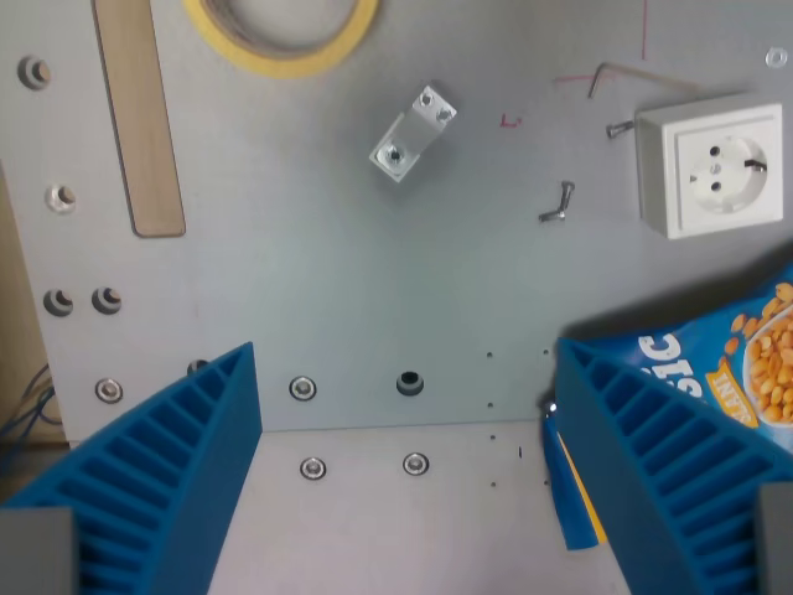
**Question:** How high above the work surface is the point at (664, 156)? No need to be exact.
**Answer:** 4 cm

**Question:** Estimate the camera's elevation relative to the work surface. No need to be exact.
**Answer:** 44 cm

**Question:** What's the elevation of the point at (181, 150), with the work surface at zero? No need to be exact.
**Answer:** 0 cm

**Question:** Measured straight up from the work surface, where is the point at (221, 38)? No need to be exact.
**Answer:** 5 cm

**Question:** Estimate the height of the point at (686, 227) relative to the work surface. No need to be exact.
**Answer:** 5 cm

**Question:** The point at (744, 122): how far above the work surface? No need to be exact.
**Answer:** 4 cm

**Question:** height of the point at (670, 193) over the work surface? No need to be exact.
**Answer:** 4 cm

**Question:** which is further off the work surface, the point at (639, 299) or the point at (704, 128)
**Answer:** the point at (704, 128)

